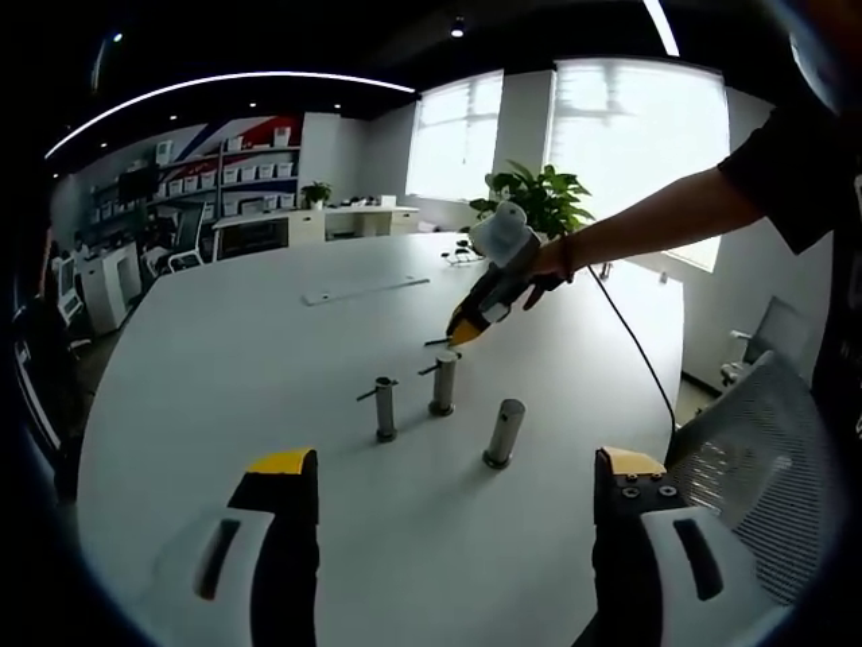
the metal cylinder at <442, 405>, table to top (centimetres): 6.4
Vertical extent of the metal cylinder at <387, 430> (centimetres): 6.3
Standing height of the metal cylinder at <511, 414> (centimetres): 6.4
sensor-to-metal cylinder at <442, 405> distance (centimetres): 27.6
